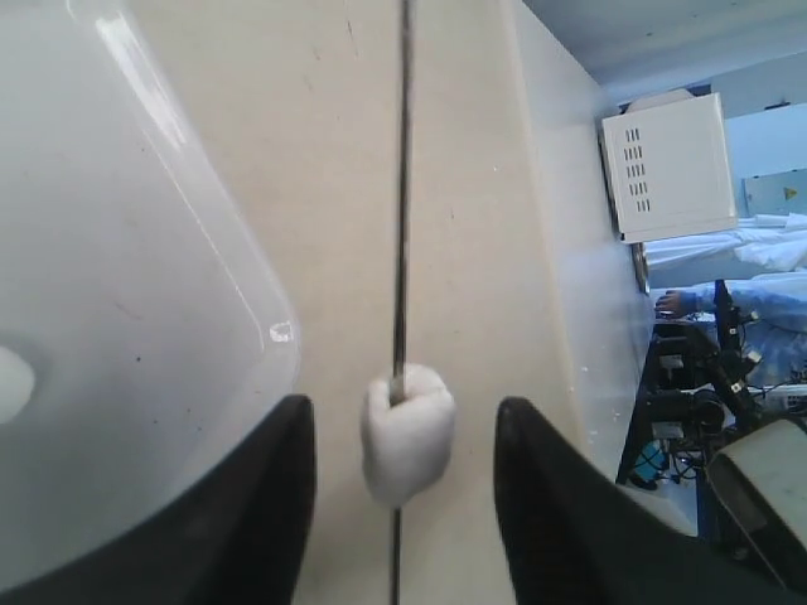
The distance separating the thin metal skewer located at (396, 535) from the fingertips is 10.7in.
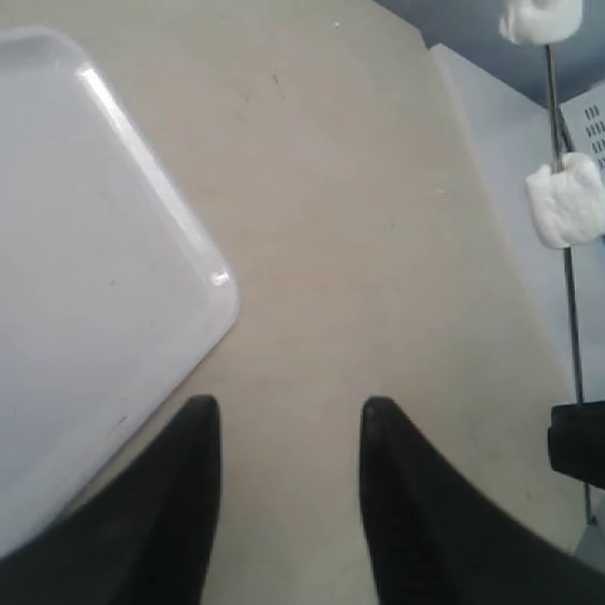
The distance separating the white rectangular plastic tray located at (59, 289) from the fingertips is 8.1in.
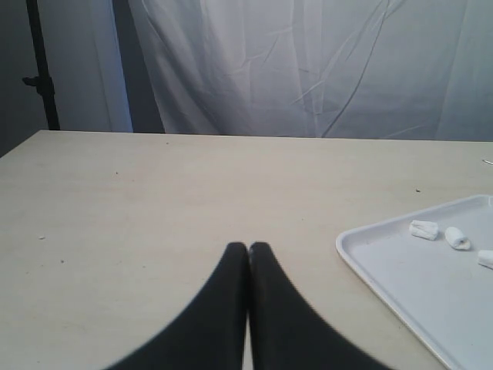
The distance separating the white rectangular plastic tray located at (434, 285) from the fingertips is 12.4in.
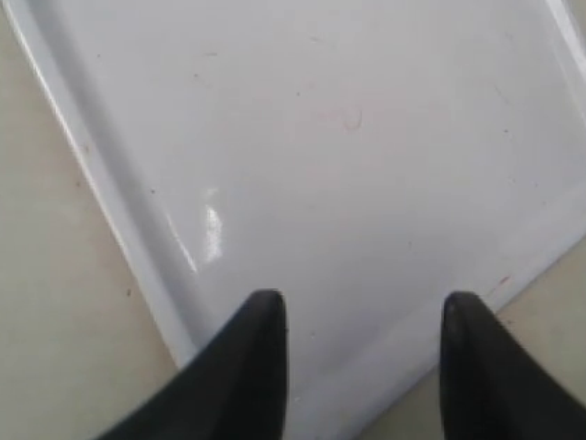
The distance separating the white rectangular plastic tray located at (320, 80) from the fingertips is 6.2in.
